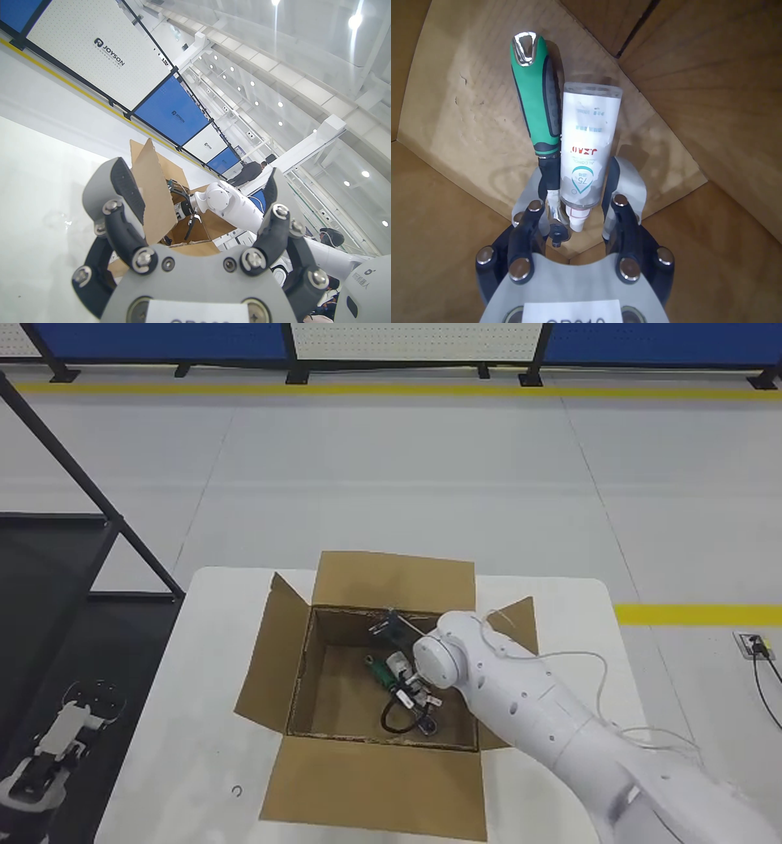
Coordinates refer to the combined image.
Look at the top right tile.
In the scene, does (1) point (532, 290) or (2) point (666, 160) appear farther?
(2) point (666, 160)

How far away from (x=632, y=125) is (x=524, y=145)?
10.8 centimetres

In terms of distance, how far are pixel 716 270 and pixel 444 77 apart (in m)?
0.28

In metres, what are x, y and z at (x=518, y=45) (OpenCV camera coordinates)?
(-0.042, -0.072, 0.090)

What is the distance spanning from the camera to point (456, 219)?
0.16 metres

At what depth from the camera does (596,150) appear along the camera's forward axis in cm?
10.9

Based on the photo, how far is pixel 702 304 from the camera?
3.57 inches

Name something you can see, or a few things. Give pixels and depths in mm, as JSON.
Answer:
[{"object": "green-handled ratchet wrench", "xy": [538, 100], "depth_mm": 106}, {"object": "white label", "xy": [587, 137], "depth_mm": 105}]

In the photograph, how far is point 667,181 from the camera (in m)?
0.15

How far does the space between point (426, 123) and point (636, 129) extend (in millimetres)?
220

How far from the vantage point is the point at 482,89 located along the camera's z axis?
0.426ft

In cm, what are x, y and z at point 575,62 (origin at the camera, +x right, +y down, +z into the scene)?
(-0.7, -7.6, 11.6)

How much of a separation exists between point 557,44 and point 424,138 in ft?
0.59

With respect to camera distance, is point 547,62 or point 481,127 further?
point 481,127

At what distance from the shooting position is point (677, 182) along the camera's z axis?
0.15m

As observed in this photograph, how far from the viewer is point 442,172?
0.575ft

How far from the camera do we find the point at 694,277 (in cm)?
10.6
